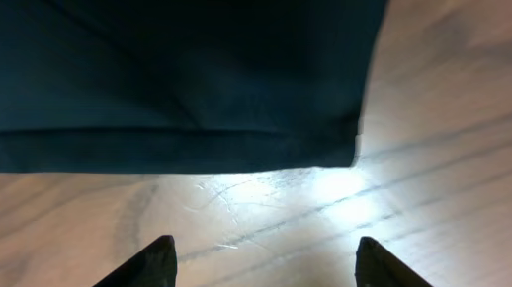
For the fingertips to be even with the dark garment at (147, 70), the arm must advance 4 cm.
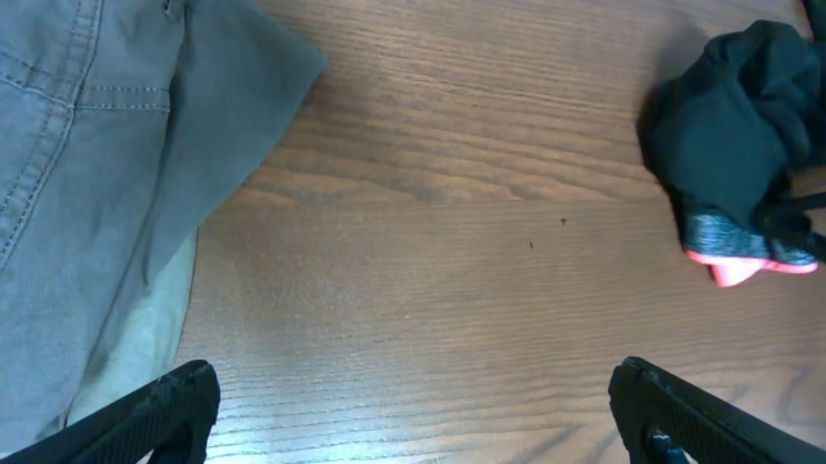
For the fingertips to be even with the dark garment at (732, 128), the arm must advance 28 cm.
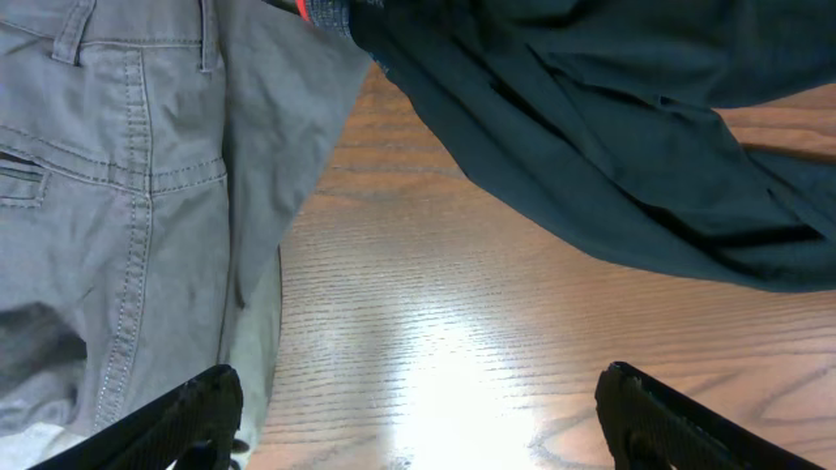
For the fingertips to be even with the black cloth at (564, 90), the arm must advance 22 cm.
